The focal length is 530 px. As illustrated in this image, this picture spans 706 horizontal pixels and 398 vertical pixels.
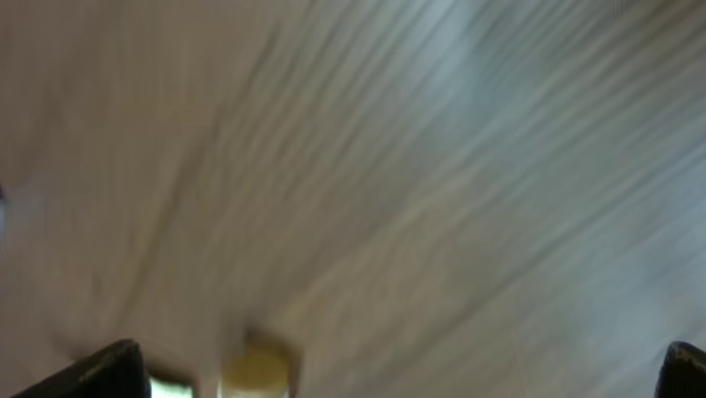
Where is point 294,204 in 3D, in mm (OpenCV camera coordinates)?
(-36, 3, 339)

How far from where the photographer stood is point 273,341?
0.40 m

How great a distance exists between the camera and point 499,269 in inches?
12.15

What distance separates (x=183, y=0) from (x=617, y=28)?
22.9 cm

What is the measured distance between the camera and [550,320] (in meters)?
0.31

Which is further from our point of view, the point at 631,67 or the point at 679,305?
the point at 679,305

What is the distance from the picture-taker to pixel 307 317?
38.1cm

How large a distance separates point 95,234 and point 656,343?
393mm

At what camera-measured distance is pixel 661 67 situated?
0.753ft

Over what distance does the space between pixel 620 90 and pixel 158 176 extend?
289 mm

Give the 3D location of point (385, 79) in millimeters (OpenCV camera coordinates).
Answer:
(18, -64, 280)

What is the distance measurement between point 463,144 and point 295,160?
103mm

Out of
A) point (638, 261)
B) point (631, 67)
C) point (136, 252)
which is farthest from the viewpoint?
point (136, 252)

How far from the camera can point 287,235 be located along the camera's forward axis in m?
0.35

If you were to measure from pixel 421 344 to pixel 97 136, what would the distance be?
0.26 meters

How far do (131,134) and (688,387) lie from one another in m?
0.35

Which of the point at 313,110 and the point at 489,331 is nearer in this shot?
the point at 313,110

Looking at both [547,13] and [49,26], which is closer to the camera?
[547,13]

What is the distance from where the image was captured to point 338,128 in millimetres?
303

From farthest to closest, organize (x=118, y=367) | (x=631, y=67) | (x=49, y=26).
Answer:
(x=49, y=26) → (x=631, y=67) → (x=118, y=367)

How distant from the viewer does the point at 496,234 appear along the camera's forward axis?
0.30 metres

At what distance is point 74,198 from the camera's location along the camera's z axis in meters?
0.41

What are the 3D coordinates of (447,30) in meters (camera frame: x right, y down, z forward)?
(0.047, -0.084, 0.257)
